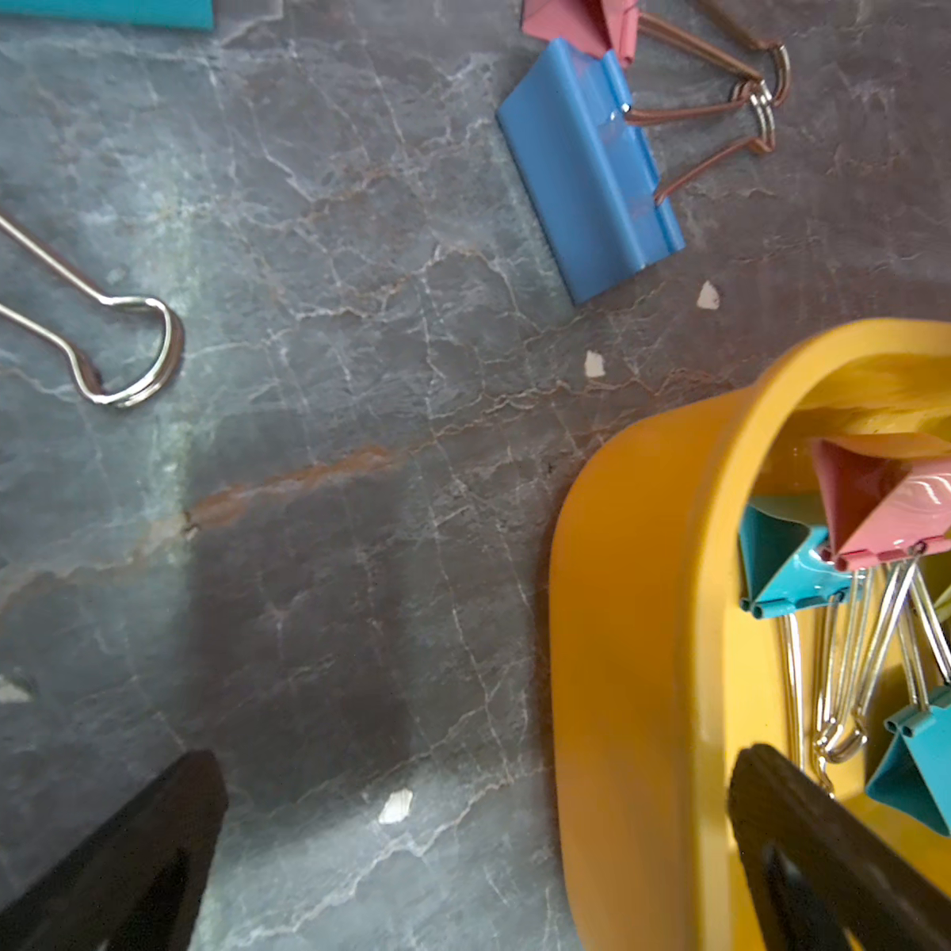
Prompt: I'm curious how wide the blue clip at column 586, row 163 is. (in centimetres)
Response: 3.4 centimetres

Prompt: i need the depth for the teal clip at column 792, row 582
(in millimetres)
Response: 154 millimetres

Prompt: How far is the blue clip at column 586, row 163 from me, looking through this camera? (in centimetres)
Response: 12.9 centimetres

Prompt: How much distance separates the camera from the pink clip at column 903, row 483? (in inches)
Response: 5.2 inches

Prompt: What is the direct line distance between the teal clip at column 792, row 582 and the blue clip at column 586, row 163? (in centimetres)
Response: 12.1 centimetres

